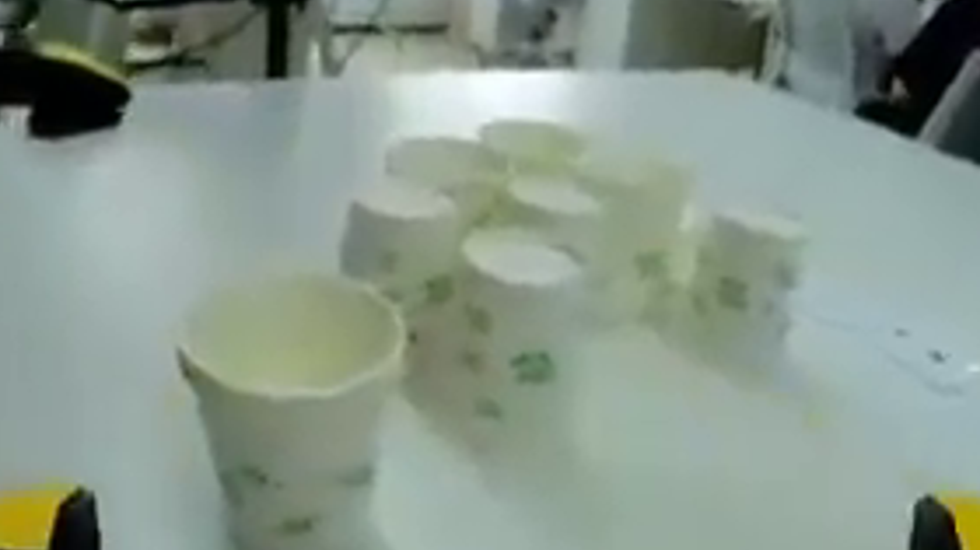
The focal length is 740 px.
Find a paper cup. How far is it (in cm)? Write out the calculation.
Position in the image: (526, 303)
Endpoints: (458, 331), (580, 348)
Apparent span = √((580 - 458)² + (348 - 331)²) = 123 px
Physical span ≈ 5.1 cm
Depth = focal length × physical span / apparent span = 740 × 5.1 / 123 = 30.7 cm
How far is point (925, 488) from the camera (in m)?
0.30
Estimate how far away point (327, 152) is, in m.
0.66
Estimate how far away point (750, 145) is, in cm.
85.3
